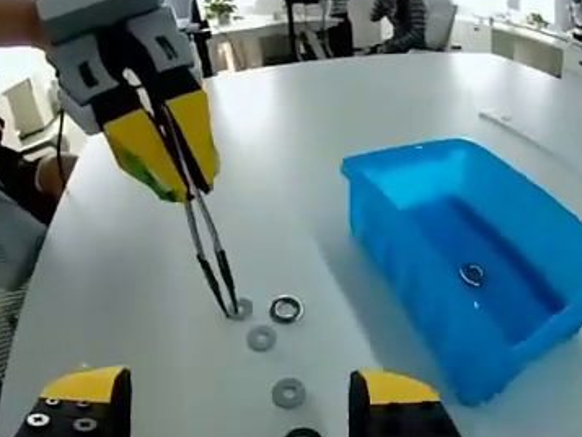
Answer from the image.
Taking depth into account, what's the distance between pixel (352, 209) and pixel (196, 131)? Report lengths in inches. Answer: 5.0
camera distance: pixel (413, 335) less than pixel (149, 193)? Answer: Yes.
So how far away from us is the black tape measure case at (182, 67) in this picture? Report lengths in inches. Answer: Black tape measure case not visible.
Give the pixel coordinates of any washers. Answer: (287, 310)
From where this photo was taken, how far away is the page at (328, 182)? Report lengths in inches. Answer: Not in frame.
